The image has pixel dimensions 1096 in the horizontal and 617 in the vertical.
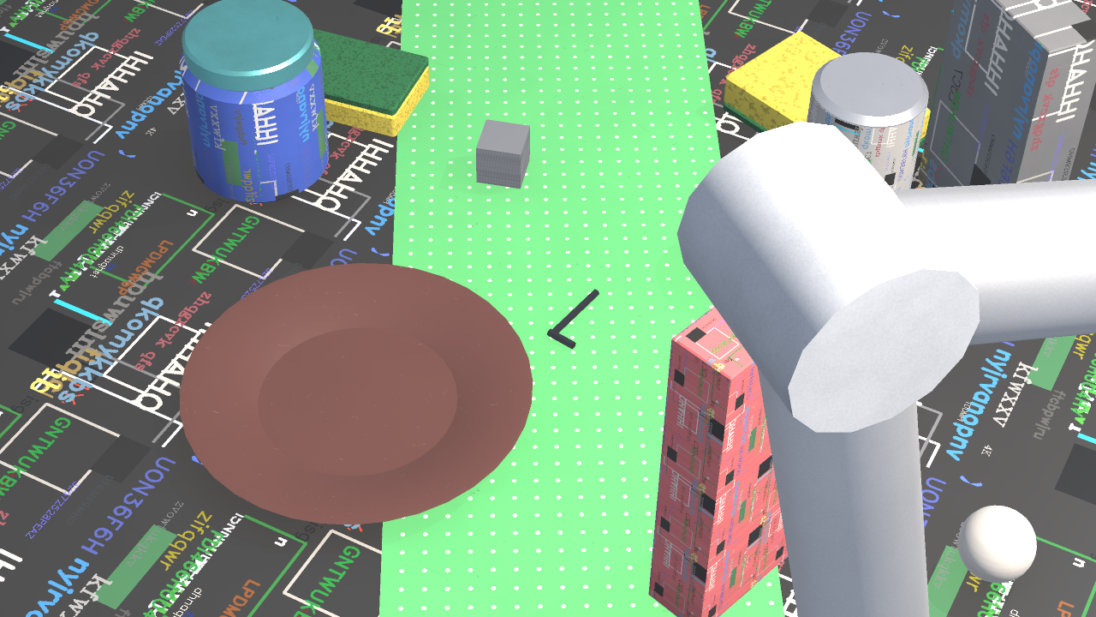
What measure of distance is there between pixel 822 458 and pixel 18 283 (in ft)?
2.202

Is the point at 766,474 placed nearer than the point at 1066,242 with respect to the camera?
No

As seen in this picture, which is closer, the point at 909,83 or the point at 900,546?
the point at 900,546

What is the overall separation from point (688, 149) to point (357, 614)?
0.410 m

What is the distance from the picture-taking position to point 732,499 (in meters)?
0.922

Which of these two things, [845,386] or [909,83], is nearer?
[845,386]

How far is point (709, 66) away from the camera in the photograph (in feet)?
4.299

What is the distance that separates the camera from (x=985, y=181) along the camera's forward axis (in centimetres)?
116.0

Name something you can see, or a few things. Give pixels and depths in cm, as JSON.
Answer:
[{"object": "sponge", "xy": [370, 82], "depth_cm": 125.2}, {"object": "jar", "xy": [254, 99], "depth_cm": 114.4}]

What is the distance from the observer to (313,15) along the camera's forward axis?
134.2 cm

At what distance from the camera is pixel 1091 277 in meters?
0.597

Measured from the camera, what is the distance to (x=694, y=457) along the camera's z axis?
902mm

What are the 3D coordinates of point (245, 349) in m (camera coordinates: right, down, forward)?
(-0.172, 0.023, 1.105)

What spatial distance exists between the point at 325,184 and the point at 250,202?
0.049 meters

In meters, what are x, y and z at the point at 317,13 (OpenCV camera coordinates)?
(-0.160, -0.204, 1.344)

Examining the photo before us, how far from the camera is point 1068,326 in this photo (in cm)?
60.8

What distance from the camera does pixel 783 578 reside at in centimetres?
101.2

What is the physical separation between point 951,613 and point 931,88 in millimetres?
429
